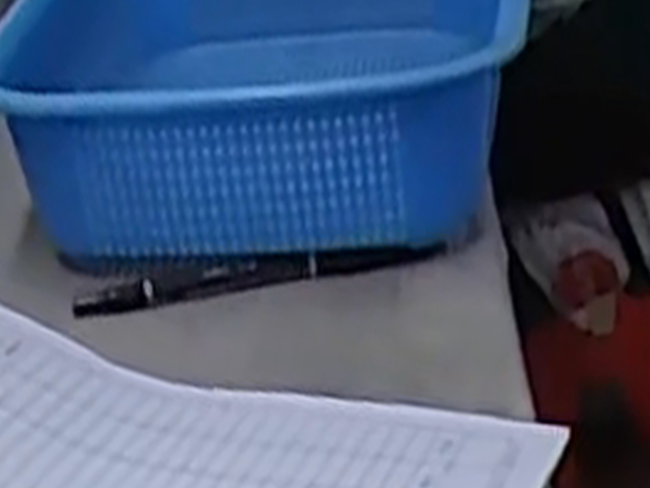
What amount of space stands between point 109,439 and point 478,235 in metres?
0.179

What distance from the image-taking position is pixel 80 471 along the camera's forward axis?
1.730ft

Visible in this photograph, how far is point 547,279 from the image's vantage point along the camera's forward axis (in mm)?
1299

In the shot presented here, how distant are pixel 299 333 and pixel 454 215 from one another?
77 mm

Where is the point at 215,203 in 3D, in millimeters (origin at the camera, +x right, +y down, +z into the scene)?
(-39, -14, 616)

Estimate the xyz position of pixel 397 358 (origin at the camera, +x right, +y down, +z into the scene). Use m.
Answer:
(0.025, 0.040, 0.606)

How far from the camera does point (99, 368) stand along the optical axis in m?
0.583

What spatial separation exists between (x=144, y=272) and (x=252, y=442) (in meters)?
0.112

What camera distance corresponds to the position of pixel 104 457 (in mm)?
539

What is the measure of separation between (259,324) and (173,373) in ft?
0.129

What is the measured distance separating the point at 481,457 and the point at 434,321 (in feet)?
0.258

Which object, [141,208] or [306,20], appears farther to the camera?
[306,20]

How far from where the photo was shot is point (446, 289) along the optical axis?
60.4 cm

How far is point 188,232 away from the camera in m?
0.625

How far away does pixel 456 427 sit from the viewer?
0.536m

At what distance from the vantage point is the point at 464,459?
52.4 centimetres

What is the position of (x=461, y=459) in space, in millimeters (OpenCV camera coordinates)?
(41, 65, 525)

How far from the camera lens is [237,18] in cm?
82.7

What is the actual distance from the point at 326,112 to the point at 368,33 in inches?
9.89

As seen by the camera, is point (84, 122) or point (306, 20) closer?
point (84, 122)
